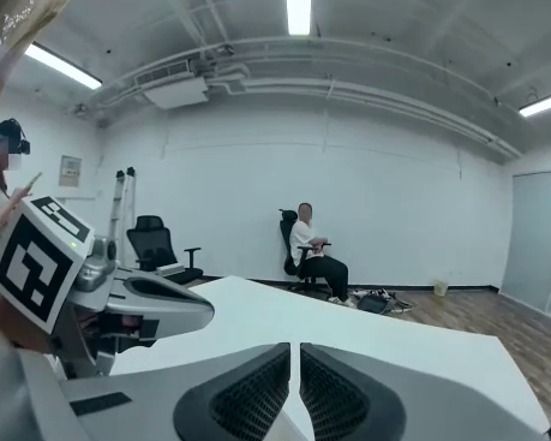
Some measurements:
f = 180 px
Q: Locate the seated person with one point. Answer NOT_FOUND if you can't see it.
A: (307, 251)
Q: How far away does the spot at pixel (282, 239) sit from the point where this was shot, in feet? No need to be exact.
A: Roughly 8 feet.
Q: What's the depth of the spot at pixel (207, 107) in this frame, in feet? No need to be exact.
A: Roughly 9 feet.
